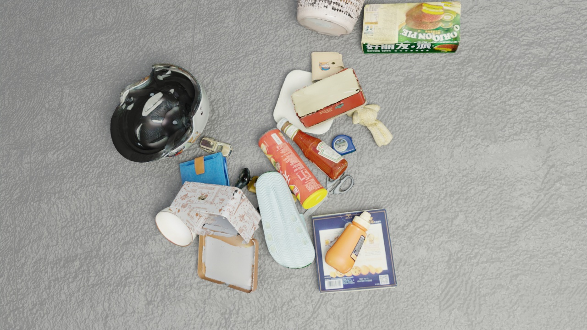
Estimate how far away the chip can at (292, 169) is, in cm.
105.7
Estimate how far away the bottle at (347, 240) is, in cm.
95.5
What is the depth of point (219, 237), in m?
0.94
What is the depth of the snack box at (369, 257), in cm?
99.8
